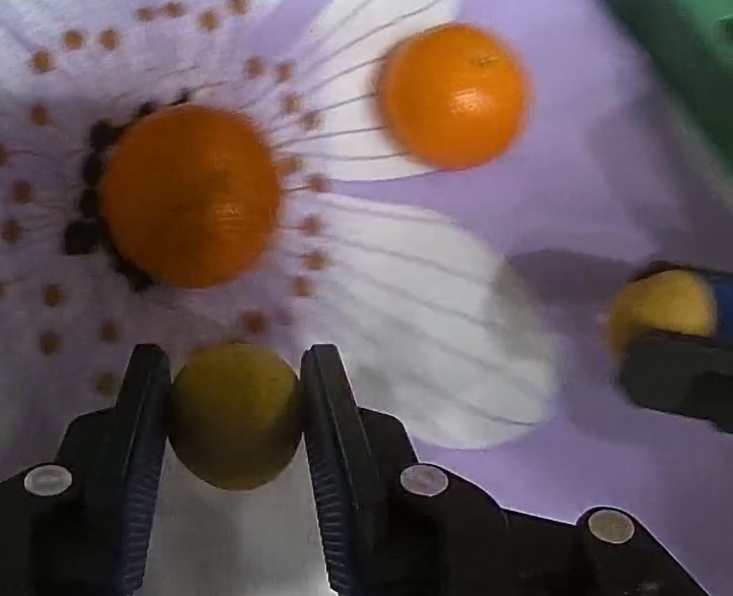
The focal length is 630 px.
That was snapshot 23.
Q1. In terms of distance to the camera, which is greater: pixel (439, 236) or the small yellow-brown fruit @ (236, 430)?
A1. pixel (439, 236)

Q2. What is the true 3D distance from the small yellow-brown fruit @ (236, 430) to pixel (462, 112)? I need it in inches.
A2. about 4.4 in

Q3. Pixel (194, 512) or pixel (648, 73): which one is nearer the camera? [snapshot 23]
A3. pixel (194, 512)

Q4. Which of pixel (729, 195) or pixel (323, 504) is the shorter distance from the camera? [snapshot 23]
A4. pixel (323, 504)

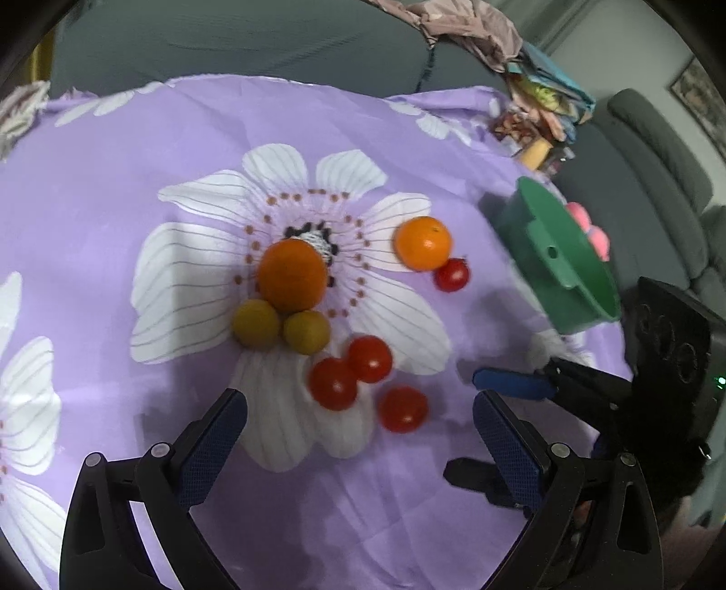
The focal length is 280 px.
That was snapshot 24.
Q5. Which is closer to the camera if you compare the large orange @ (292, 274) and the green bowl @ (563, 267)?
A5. the large orange

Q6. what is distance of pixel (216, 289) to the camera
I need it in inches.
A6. about 5.7 in

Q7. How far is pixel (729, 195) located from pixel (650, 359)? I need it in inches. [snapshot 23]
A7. about 5.2 in

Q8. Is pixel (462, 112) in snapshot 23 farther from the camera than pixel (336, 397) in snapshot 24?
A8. yes

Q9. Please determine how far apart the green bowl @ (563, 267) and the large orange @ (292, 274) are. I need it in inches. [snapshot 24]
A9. about 8.6 in

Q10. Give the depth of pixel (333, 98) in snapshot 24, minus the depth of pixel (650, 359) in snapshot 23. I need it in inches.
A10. 8.4 in

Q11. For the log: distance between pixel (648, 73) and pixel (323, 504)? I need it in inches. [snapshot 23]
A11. about 8.3 in

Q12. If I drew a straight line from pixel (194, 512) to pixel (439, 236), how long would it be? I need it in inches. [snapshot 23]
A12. about 4.2 in

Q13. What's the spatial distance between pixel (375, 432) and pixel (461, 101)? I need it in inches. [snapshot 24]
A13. about 25.9 in

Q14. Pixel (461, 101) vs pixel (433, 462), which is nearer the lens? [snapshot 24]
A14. pixel (433, 462)

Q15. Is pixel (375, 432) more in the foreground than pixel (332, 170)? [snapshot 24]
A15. yes

